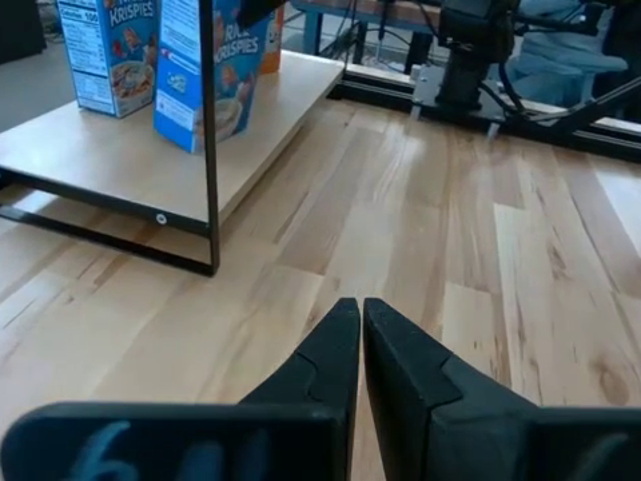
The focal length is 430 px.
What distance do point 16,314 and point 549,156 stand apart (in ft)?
1.88

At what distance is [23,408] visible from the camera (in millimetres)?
210

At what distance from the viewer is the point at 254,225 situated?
0.35 m

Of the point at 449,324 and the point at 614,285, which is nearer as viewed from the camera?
the point at 449,324

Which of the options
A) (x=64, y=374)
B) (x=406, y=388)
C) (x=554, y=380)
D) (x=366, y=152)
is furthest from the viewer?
(x=366, y=152)

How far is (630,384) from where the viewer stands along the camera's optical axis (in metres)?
0.27

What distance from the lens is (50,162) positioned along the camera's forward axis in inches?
12.19

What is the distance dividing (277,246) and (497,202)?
240 mm

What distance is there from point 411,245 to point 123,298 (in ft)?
0.72

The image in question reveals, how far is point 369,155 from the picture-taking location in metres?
0.48

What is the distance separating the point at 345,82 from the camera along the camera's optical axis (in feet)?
2.04

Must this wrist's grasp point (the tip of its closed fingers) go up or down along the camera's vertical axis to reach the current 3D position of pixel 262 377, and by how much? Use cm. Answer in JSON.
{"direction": "down", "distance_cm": 5.6}

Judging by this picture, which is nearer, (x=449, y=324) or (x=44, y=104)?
(x=449, y=324)

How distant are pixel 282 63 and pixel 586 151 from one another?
42.3 centimetres

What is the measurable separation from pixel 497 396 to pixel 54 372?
24.1cm

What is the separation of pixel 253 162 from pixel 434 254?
0.16 m

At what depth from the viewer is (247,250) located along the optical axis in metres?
0.33

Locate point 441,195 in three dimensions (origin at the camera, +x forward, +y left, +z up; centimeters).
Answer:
(43.2, -12.1, 4.5)

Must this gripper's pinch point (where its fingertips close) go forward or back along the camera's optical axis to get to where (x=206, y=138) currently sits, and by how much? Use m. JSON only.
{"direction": "forward", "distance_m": 0.130}

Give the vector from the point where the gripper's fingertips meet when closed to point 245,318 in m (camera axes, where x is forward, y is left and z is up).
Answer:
(0.165, 0.059, -0.029)

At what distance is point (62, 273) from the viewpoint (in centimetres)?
28.6

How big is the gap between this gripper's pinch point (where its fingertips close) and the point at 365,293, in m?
0.20

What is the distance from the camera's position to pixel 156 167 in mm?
323

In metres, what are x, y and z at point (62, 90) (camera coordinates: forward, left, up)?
(2.584, 1.539, 0.895)

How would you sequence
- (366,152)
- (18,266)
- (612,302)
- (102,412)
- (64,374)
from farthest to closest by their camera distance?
(366,152)
(612,302)
(18,266)
(64,374)
(102,412)

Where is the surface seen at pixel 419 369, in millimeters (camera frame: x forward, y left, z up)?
(69, -16, -21)

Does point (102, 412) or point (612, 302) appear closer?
point (102, 412)
